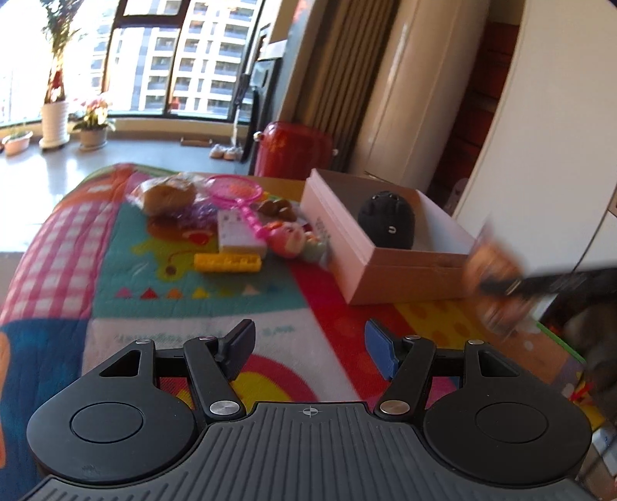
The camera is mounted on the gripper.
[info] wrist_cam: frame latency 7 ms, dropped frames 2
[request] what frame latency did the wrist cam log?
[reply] the log shows a frame latency of 7 ms.
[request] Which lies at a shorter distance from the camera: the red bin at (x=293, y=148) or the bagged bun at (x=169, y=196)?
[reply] The bagged bun
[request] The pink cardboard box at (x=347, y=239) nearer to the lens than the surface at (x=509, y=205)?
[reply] Yes
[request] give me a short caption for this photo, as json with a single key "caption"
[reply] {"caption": "a gripper over a colorful patterned tablecloth with a pile of small items and an open box"}
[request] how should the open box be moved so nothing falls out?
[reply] keep it upright and level
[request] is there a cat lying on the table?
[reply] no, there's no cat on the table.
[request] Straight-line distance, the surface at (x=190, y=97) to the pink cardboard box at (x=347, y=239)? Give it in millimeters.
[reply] About 2773 millimeters
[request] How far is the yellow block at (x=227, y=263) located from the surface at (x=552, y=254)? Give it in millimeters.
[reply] About 780 millimeters
